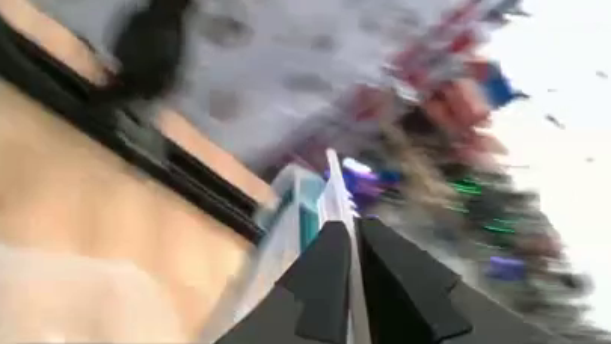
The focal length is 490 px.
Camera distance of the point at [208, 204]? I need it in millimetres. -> 662
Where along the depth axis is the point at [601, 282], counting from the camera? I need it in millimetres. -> 3516
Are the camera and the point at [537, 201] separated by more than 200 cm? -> yes
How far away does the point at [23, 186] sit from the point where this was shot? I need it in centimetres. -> 43.7
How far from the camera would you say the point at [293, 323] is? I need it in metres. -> 0.062
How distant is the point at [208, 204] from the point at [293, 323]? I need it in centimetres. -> 61.4
